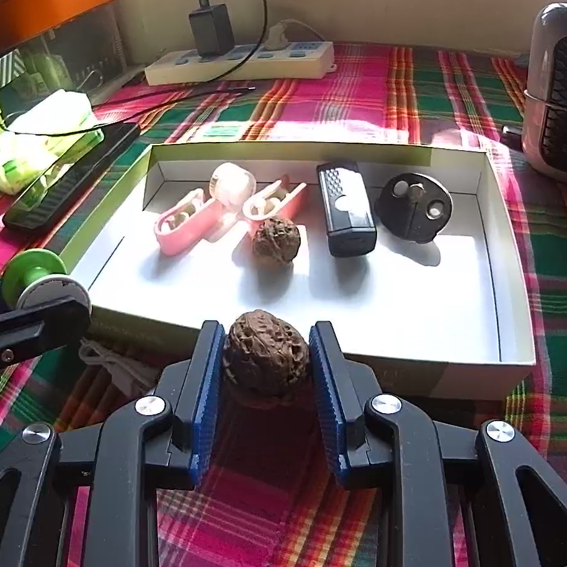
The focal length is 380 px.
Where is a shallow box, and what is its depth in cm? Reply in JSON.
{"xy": [507, 254], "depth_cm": 16.1}
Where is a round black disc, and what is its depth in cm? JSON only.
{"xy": [414, 207], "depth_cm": 20.8}
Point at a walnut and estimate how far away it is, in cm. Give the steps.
Pixel: (275, 241)
Edge pixels: (255, 230), (299, 248)
Span in pixels = √((299 - 255)² + (248 - 230)²) = 48 px
Actual span ≈ 2.6 cm
Depth = focal length × actual span / span in pixels = 380 × 2.6 / 48 = 20.6 cm
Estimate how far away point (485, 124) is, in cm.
29.8
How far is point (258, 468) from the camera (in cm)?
14.0
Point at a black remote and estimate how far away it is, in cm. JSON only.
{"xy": [345, 210], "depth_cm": 20.8}
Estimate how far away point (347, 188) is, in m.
0.220
